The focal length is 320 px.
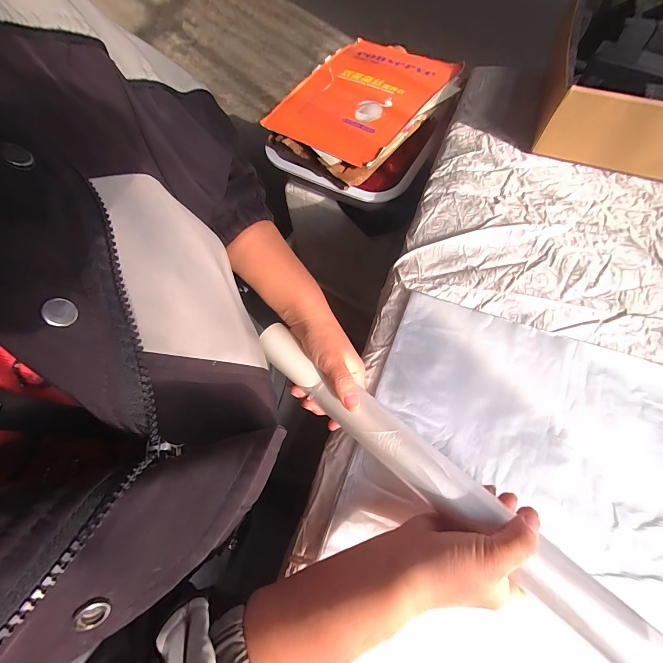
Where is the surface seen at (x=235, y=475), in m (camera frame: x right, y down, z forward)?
(-0.046, 0.069, 0.153)

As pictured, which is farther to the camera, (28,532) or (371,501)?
(371,501)

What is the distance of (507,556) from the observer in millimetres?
216

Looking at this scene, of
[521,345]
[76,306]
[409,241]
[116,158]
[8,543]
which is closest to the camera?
[8,543]

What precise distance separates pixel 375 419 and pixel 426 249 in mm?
242

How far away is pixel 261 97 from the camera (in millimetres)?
1425

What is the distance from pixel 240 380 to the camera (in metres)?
0.239

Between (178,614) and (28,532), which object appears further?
(178,614)

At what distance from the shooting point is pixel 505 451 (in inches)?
12.64

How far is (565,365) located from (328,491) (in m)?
0.286

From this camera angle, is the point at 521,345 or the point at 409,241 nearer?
the point at 521,345

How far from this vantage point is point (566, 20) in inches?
18.78

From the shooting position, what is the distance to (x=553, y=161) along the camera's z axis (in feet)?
1.511

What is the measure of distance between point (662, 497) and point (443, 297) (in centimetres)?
27.7

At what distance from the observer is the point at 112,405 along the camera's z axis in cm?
13.5

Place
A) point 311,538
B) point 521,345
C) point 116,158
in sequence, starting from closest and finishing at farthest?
point 116,158
point 311,538
point 521,345

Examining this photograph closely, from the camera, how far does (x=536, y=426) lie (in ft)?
1.076

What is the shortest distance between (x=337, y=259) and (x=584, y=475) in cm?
55.9

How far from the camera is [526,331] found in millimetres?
363

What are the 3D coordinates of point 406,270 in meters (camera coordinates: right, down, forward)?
(0.098, -0.080, 0.416)

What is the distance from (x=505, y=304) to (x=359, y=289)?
0.392 metres

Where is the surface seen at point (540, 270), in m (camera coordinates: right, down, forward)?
(0.258, -0.075, 0.393)

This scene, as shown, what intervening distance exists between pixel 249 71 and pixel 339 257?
1456 millimetres
